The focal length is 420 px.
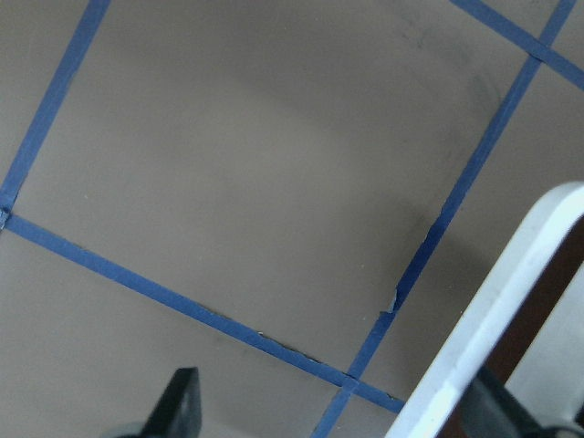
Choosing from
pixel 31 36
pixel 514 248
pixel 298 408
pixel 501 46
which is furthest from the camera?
pixel 298 408

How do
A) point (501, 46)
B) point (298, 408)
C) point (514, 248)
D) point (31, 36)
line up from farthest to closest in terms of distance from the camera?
point (298, 408) → point (501, 46) → point (31, 36) → point (514, 248)

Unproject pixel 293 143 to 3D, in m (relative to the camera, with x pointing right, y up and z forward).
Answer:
(-0.002, 0.044, 0.255)

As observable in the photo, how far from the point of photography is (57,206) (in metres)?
0.25

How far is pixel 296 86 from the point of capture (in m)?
0.25

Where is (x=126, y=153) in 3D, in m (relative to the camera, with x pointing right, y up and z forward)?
(-0.100, 0.037, 0.246)

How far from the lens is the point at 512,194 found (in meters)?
0.27

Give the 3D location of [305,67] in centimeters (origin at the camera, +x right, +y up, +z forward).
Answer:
(0.5, 8.8, 24.9)

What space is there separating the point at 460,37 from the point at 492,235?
4.98 inches

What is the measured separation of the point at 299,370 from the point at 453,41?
228mm

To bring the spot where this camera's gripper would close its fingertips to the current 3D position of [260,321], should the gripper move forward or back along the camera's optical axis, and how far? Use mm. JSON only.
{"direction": "forward", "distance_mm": 110}

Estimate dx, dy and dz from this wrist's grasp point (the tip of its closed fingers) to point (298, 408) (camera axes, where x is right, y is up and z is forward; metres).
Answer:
(-0.010, -0.068, 0.121)

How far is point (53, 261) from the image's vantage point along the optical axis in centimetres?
25.1

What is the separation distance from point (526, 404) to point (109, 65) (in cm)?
27.0

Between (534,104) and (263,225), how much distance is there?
0.19 m

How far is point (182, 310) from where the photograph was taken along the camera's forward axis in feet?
0.86

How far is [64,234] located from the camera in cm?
24.9

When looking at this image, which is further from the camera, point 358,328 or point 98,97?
point 358,328

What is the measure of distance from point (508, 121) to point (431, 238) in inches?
3.47

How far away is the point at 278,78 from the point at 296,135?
0.03 metres

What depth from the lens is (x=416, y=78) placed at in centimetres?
25.7

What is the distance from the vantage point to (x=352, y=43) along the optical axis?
0.819 ft

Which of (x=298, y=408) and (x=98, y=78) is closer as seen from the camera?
(x=98, y=78)

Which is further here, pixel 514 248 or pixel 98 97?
pixel 98 97

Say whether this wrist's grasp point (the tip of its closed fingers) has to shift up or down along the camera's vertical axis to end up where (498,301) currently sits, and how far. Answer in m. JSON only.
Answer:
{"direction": "up", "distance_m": 0.031}

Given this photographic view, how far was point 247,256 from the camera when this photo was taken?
0.26 metres

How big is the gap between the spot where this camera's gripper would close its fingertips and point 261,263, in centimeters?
11.4
